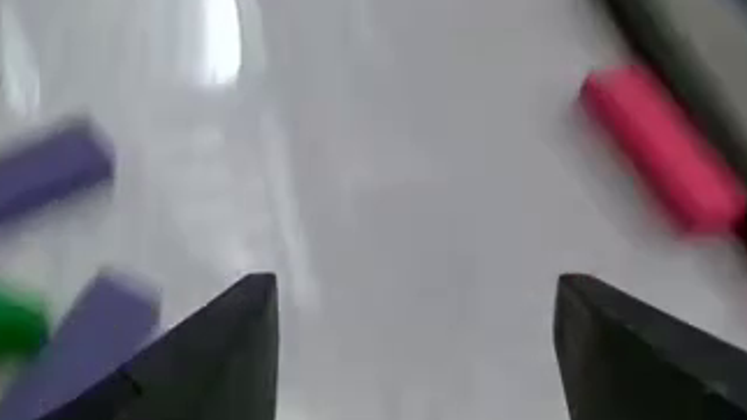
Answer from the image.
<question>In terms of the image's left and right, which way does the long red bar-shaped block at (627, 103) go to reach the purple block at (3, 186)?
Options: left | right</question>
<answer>left</answer>
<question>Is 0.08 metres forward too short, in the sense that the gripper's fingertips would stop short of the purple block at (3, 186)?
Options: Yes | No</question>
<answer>Yes</answer>
